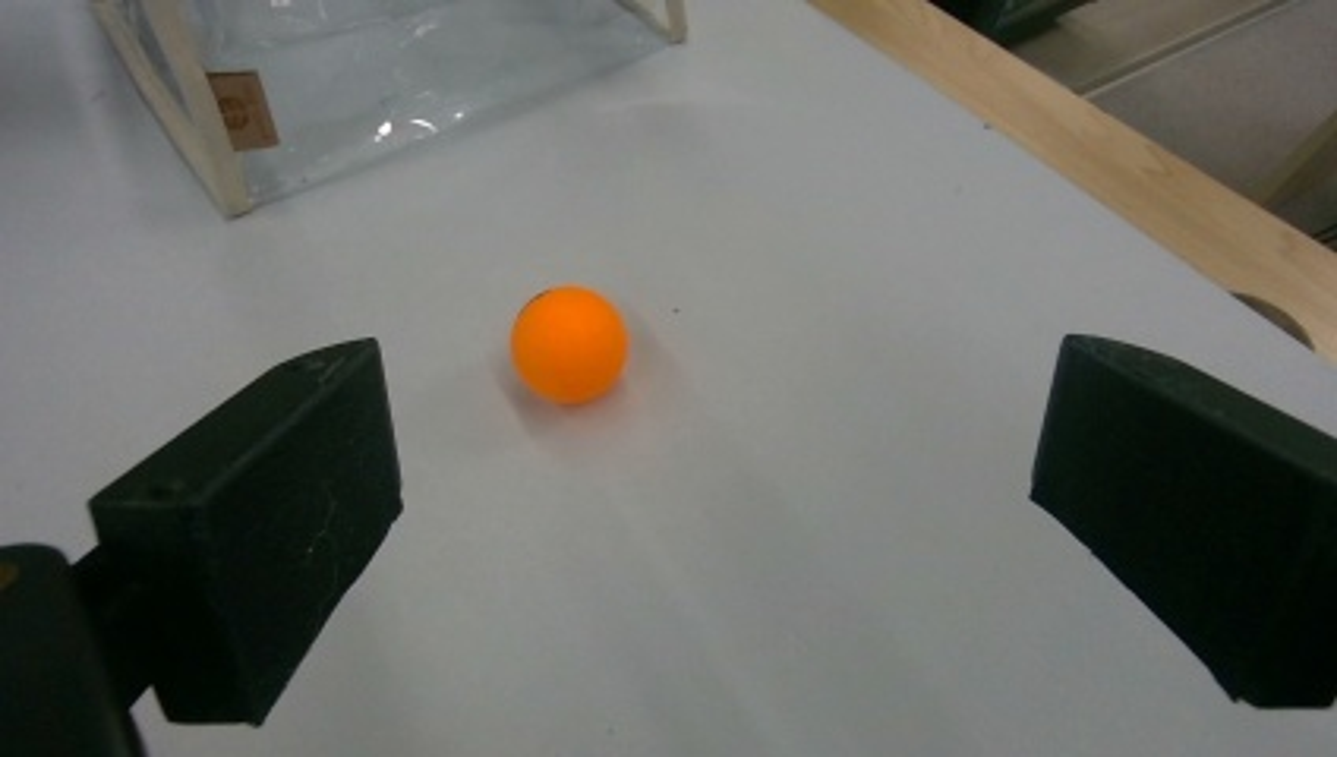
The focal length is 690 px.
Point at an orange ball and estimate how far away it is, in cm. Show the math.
Location: (569, 332)
Edge pixels: (569, 288), (569, 402)
Size in pixels = 402 - 288 = 114 px
True size ≈ 3.8 cm
Distance from the camera = focal length × true size / size in pixels = 690 × 3.8 / 114 = 23.0 cm
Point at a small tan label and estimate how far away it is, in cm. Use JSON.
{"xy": [238, 93], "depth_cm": 26.5}
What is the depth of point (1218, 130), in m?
1.459
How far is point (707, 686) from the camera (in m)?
0.192
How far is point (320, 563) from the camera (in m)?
0.073
